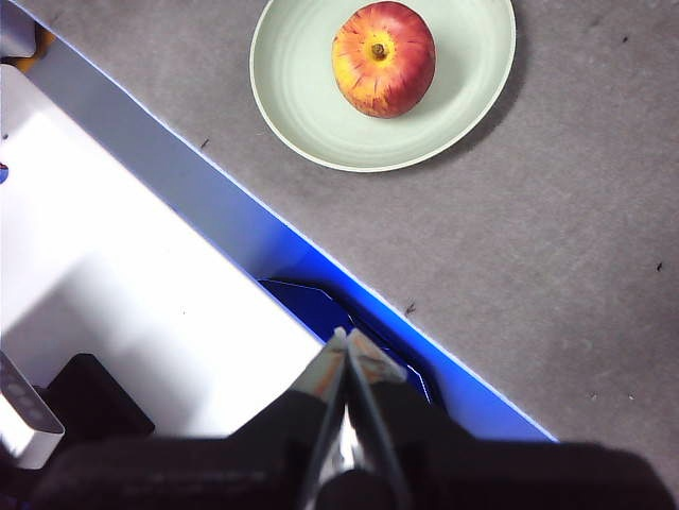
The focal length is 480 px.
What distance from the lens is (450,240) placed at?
0.35 meters

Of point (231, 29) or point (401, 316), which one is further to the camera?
point (231, 29)

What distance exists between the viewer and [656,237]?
316 millimetres

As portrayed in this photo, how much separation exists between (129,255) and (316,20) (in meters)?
0.25

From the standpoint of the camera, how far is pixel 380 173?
1.207ft

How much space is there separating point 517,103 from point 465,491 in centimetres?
35.0

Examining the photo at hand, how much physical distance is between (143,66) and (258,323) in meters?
0.26

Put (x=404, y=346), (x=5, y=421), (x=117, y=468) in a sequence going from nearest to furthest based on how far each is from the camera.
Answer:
(x=117, y=468) → (x=5, y=421) → (x=404, y=346)

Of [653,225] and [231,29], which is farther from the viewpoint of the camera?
[231,29]

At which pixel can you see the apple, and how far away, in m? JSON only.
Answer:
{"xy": [383, 57], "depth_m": 0.317}

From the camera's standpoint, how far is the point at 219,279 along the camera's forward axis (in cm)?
37.4

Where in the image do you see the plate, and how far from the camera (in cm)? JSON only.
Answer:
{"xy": [297, 96], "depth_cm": 39.6}

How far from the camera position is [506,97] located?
359mm

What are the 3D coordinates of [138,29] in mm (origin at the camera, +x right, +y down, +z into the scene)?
(-194, -208, 445)

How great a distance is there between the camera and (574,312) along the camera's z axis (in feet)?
1.04

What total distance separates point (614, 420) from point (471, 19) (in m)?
0.30

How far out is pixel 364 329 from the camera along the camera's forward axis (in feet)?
3.43

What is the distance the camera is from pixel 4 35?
143.5 centimetres

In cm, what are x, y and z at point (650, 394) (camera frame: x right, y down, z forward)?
(18.9, 8.8, 29.9)
